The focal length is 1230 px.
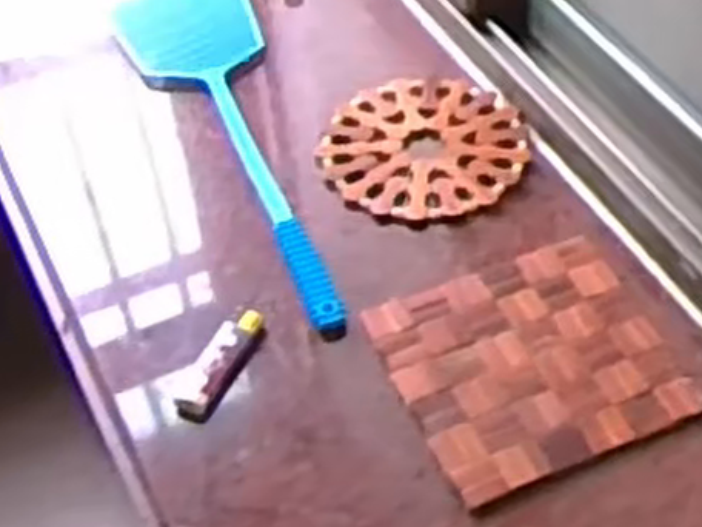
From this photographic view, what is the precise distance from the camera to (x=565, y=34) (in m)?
0.991

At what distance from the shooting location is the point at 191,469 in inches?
31.62

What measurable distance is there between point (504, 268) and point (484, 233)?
42mm

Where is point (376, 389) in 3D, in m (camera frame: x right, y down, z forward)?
(0.018, 0.082, 0.820)

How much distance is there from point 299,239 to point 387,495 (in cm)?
23.6

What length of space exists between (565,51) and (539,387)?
0.328 meters

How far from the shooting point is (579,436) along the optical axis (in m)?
0.769

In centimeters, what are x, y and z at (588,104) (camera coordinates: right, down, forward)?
(19.0, -12.8, 97.0)

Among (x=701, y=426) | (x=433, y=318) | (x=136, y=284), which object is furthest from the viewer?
(x=136, y=284)

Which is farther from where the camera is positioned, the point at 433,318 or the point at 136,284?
the point at 136,284

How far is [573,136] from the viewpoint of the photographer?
0.953 meters

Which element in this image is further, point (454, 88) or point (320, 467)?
point (454, 88)

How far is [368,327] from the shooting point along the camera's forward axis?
0.860 metres

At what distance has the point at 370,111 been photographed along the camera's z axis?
1.019 metres

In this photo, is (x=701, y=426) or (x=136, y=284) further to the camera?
(x=136, y=284)

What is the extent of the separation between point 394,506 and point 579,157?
0.329 metres

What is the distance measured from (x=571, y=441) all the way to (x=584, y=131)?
0.289 metres

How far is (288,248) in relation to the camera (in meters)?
0.918

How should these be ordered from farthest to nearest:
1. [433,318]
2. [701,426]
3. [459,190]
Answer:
[459,190], [433,318], [701,426]

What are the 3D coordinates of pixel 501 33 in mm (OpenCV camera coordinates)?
(127, -195, 1033)

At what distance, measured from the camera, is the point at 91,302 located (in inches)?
112.33

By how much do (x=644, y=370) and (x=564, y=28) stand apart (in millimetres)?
327

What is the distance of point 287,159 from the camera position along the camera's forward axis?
1.029 metres
